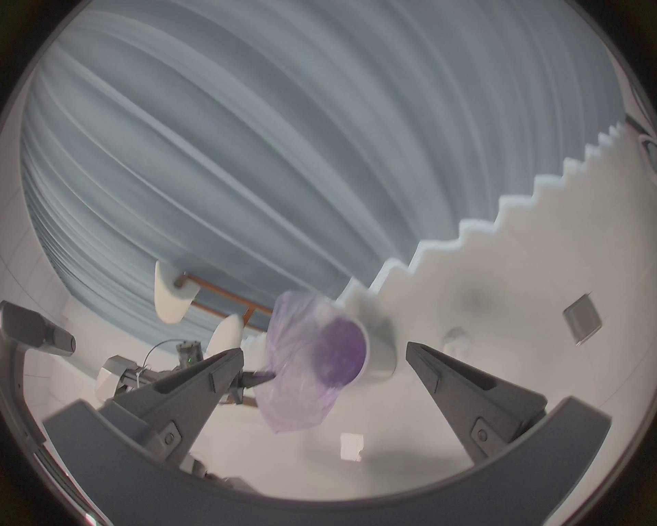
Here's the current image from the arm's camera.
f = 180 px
Query: distance camera the surface at (261, 342)
Result: 49.0 inches
Query: What is the distance between the camera and the surface at (236, 335)?
Result: 23.0 inches
Query: Which is further into the scene, the surface at (267, 149) or the surface at (388, 107)?
Result: the surface at (267, 149)
Query: Which object, the surface at (272, 174) or the surface at (266, 280), has more distance to the camera?
Result: the surface at (266, 280)
Query: How far would I have to move to get from the surface at (191, 146) to the surface at (267, 149) in a straight line?
Result: 8.6 inches
Query: What distance separates the surface at (191, 146) from the camera?
Result: 13.7 inches
Query: How far are the surface at (388, 107) and the surface at (236, 335) from each other?
Result: 32.4 inches
Query: What is the true 3D distance from the surface at (272, 174) to the surface at (261, 342)?
Result: 47.4 inches
